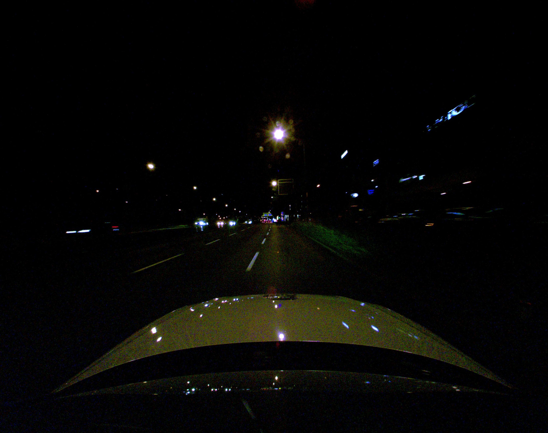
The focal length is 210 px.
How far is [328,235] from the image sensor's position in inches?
426

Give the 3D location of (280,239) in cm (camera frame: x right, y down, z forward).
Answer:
(42, 156, 1419)

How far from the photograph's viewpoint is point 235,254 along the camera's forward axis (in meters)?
8.48

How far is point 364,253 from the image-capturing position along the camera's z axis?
657cm

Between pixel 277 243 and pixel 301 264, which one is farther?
pixel 277 243

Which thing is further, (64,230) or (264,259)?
(64,230)

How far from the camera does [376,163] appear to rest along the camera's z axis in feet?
21.5

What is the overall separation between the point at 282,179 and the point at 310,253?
25308 millimetres

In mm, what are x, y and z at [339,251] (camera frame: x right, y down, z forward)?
(2580, 1369, 8182)

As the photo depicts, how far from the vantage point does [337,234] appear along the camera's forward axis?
10.0 meters

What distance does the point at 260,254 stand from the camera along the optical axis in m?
8.65

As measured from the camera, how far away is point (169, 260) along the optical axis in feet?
24.9

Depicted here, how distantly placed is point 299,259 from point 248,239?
25.7 ft

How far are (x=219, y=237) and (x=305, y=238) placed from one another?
6489mm

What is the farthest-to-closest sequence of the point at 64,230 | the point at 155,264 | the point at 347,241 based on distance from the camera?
the point at 64,230
the point at 347,241
the point at 155,264

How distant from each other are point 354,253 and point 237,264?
4.09m

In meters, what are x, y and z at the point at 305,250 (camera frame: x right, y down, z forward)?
(1.40, 1.50, 9.23)

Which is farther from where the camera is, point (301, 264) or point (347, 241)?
point (347, 241)

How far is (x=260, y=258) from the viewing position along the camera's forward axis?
763cm

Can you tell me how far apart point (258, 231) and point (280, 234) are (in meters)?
4.98

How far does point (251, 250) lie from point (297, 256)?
8.72ft

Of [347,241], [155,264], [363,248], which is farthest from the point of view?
[347,241]

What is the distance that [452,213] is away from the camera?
1199cm
